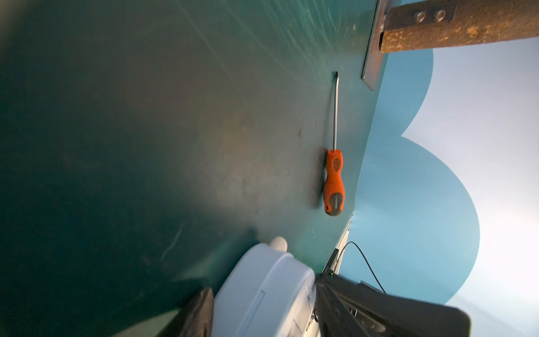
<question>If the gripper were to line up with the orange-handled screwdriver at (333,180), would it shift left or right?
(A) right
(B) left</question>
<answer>A</answer>
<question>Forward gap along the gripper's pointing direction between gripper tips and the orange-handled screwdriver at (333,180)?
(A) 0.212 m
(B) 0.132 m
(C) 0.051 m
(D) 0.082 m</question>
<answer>B</answer>
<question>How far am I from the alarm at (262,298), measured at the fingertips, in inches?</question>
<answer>0.2 in</answer>
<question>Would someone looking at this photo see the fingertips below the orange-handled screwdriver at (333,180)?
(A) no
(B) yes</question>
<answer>B</answer>
